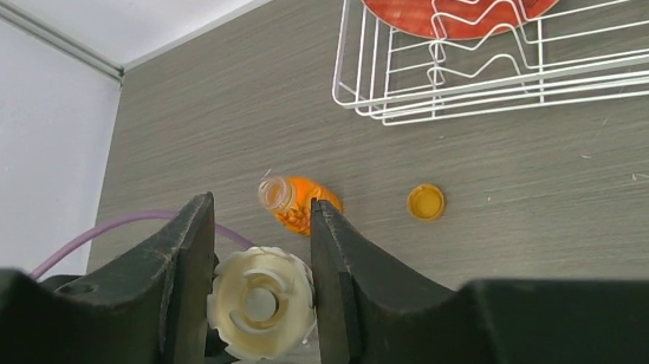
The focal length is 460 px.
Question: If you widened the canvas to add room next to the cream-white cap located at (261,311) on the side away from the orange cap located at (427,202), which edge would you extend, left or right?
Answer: Left

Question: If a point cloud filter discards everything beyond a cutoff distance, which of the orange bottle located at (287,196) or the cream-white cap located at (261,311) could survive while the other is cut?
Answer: The cream-white cap

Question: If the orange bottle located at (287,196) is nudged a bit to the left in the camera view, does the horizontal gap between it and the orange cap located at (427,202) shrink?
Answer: No

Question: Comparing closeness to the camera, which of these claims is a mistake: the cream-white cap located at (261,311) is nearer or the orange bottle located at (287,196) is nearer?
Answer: The orange bottle is nearer

